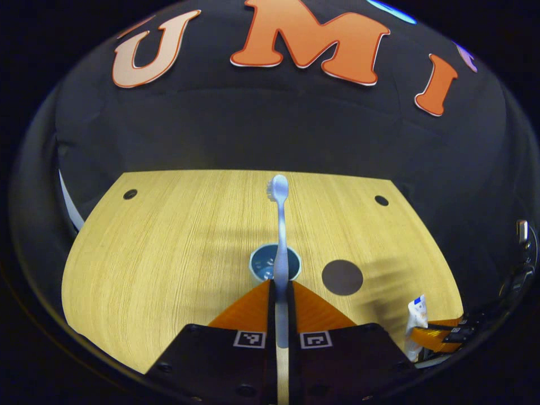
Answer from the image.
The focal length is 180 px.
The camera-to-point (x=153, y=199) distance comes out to 52.8 centimeters.
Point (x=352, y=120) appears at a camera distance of 49.7 centimeters.
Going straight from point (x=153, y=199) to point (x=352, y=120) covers 73.8 centimeters.
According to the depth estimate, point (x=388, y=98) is 41.2 centimeters from the camera.
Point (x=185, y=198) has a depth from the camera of 54.9 centimeters.
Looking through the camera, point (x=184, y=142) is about 54.6 centimeters away.
